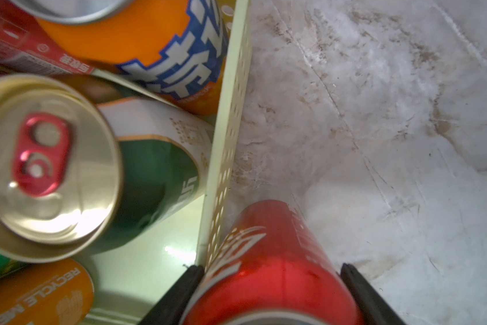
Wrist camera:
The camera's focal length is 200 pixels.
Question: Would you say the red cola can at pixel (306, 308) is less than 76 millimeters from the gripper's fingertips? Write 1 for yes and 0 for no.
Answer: 1

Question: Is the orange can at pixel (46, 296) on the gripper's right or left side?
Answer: Left.

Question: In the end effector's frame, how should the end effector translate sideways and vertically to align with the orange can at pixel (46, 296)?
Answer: 166 millimeters to the left, then 56 millimeters down.

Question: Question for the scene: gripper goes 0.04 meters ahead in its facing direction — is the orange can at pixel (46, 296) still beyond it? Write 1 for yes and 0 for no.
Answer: 0

